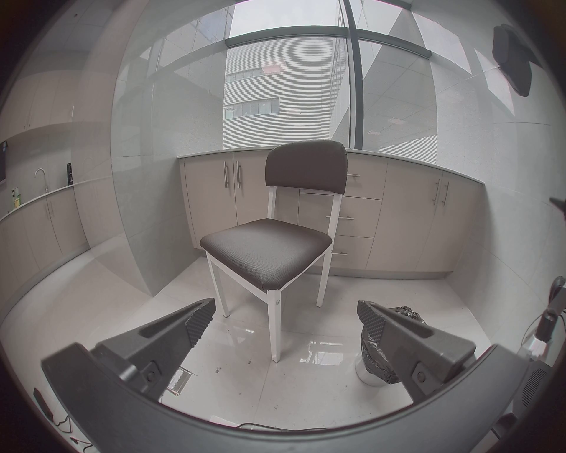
which nearer the spot at column 289, row 339 or the spot at column 265, row 140: spot at column 289, row 339
depth to the spot at column 305, row 107 (centimetres): 106.5
distance between the spot at column 305, row 107 and the spot at column 348, row 190 (centimetres): 88.6
